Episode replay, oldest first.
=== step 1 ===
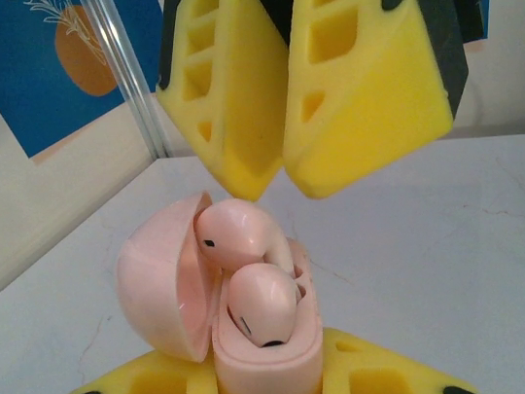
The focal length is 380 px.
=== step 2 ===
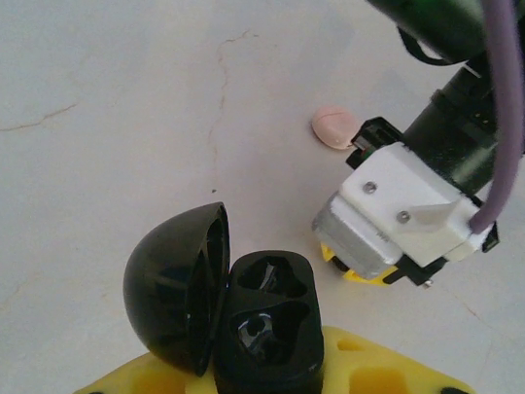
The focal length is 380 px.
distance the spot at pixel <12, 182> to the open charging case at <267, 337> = 22.0 cm.
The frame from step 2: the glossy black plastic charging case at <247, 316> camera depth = 7.7 cm.
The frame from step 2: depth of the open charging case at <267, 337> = 7.5 cm.
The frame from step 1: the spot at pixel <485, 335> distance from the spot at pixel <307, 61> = 31.0 cm.
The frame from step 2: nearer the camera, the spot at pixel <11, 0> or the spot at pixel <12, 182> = The spot at pixel <12, 182>.
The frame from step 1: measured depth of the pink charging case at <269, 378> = 6.0 cm.
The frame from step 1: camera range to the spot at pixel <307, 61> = 7.7 cm.
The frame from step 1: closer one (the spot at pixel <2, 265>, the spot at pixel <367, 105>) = The spot at pixel <367, 105>.
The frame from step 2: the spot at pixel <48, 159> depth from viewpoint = 24.8 cm.
